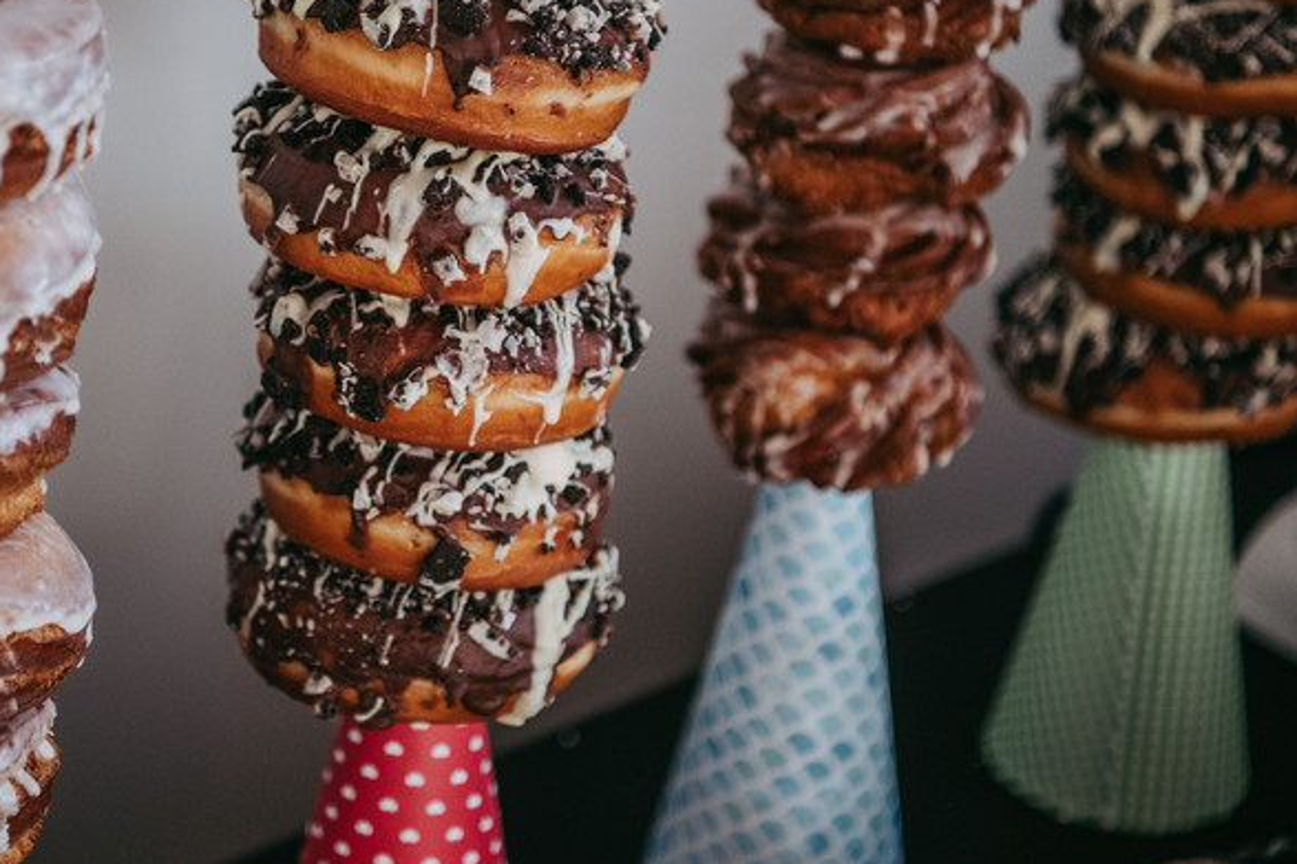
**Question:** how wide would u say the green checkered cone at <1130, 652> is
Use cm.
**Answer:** 7.2 cm

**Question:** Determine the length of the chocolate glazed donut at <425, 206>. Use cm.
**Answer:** 8.9 cm

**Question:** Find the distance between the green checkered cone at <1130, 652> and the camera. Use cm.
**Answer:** 92.4 cm

